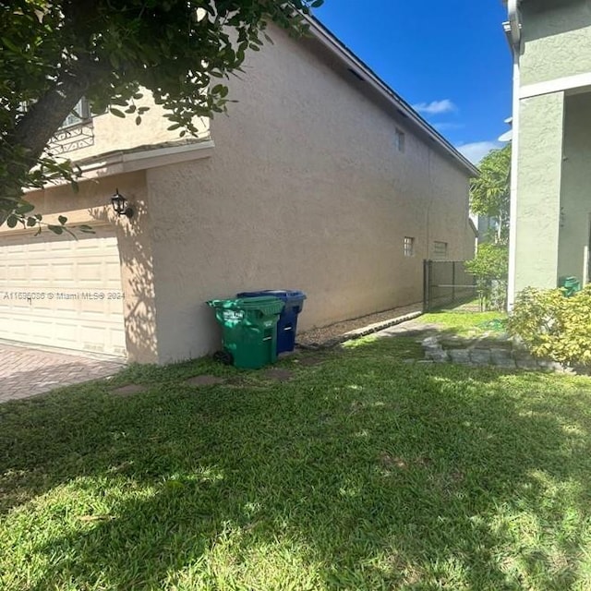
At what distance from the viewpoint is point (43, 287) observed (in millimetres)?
8977

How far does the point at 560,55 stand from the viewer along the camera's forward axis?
6836 millimetres

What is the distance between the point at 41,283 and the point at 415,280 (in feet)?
43.7

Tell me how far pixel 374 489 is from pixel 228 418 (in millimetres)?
2119

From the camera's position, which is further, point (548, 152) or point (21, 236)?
point (21, 236)

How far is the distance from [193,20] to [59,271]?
6.56 metres

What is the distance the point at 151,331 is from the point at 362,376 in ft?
11.8

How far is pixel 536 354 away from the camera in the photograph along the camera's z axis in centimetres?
641

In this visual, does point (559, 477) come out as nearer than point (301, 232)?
Yes

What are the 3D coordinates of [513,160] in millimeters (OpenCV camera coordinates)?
(3863, -2393, 7281)

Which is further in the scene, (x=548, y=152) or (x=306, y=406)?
(x=548, y=152)

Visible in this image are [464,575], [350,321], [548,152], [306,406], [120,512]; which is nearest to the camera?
[464,575]

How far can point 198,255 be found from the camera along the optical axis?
7.61m

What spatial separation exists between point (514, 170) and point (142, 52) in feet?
21.0

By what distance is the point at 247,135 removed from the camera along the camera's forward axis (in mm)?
8602

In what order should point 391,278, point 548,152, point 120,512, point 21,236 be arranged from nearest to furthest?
point 120,512
point 548,152
point 21,236
point 391,278

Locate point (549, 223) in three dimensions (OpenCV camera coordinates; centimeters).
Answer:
(428, -120, 693)

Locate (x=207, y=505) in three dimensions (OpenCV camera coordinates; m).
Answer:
(-0.65, 1.55, 3.04)

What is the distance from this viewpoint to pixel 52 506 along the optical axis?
10.2 feet

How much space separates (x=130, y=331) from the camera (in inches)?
287

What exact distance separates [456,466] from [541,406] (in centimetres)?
203

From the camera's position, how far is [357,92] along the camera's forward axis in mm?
12750

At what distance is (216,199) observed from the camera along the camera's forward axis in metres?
7.96
